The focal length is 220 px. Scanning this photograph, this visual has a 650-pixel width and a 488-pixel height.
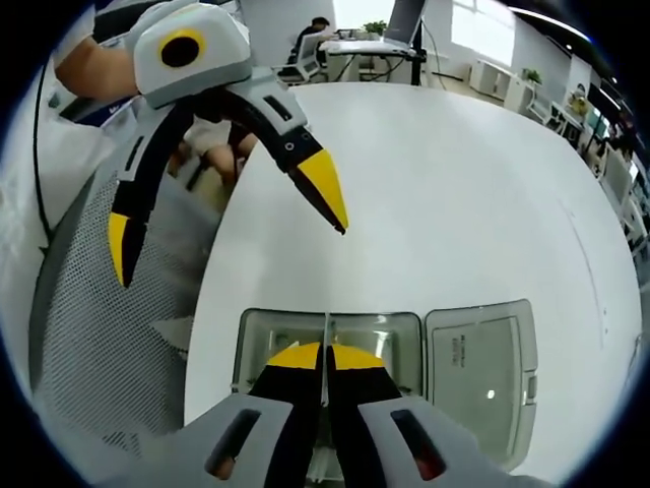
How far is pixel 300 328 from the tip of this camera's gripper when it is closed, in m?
0.048

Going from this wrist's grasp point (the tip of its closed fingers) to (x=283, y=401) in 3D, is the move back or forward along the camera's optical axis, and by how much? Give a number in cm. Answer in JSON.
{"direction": "back", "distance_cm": 6.8}

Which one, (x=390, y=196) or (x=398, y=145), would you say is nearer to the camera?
(x=390, y=196)

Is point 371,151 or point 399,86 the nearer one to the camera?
point 371,151

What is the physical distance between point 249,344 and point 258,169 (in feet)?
0.799

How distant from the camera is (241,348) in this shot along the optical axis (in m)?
0.121

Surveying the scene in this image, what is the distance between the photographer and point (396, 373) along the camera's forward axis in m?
0.139

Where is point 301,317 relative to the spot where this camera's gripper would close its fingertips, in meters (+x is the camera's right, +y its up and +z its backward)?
(-0.020, 0.018, -0.007)

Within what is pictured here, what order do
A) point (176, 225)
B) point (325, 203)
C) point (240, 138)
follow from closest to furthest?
1. point (325, 203)
2. point (176, 225)
3. point (240, 138)

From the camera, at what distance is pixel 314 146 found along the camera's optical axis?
0.117 m

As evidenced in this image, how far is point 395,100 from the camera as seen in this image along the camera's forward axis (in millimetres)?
392

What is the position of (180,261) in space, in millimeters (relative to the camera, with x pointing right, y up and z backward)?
(-160, -15, -197)

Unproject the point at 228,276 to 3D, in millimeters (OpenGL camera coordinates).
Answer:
(-100, -28, -202)

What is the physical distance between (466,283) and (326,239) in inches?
5.74

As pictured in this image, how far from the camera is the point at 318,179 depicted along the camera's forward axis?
118 mm

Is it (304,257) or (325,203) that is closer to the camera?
(325,203)

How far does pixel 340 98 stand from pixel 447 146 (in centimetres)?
27.6

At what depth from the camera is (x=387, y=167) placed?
26.2 centimetres

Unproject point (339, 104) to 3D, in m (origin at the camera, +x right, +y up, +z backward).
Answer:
(0.030, 0.312, -0.389)

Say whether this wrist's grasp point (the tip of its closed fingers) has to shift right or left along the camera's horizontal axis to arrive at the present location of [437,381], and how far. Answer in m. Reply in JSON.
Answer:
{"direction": "right", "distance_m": 0.072}

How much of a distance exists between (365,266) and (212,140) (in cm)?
105.5

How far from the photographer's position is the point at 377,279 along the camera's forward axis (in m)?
0.185

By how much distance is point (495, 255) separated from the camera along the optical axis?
181 mm

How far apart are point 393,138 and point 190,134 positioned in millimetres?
1083

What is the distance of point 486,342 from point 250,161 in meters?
0.368

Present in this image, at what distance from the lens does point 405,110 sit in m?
0.359

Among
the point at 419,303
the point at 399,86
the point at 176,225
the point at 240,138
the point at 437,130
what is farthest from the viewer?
the point at 240,138
